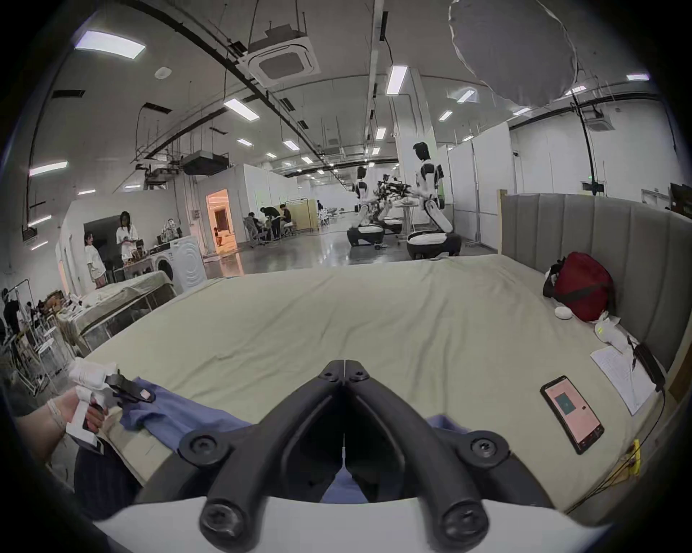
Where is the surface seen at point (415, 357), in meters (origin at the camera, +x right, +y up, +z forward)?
(0.147, -0.171, 0.396)

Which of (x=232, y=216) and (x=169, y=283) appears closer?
(x=169, y=283)

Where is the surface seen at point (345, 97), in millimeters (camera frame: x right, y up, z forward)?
(-8, 6050, 5128)

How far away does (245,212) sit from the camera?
248.17 inches

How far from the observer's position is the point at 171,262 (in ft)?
6.718

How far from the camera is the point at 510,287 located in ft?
1.943

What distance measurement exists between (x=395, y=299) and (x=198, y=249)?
3.036m

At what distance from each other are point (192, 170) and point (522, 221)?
8.047 metres

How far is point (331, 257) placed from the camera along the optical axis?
361.9 centimetres

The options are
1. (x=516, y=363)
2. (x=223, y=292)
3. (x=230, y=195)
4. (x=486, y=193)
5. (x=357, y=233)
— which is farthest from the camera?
(x=230, y=195)

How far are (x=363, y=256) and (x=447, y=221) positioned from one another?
145.1 centimetres

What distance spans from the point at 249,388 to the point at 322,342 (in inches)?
8.29

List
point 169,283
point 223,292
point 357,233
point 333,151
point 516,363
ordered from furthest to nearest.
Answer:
point 333,151, point 357,233, point 169,283, point 223,292, point 516,363

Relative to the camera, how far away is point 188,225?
5.814m

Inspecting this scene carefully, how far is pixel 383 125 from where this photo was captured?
579.5 centimetres

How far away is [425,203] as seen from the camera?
7.749 feet

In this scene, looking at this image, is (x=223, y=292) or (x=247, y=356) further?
(x=223, y=292)

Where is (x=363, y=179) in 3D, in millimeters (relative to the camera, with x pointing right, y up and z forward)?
(338, 1890, 3673)

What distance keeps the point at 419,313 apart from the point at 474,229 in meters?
3.257

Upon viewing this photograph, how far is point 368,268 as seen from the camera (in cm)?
106.1

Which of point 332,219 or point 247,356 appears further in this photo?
point 332,219

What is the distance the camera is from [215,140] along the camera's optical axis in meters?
5.569

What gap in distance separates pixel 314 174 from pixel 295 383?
26.686ft
